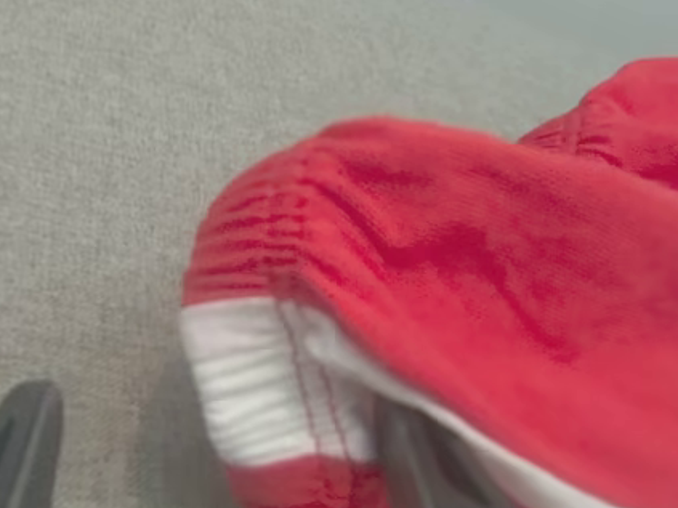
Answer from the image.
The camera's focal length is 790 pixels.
Estimate the depth separation of pixel 590,348 relative to pixel 436,475.
Answer: Roughly 32 millimeters.
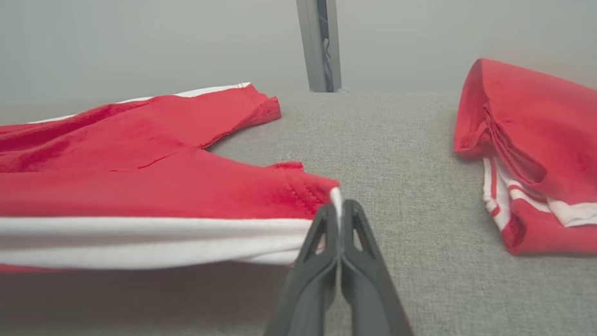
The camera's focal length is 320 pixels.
Estimate the depth separation of pixel 285,28 relative to pixel 345,175.
Answer: Roughly 390 millimeters.
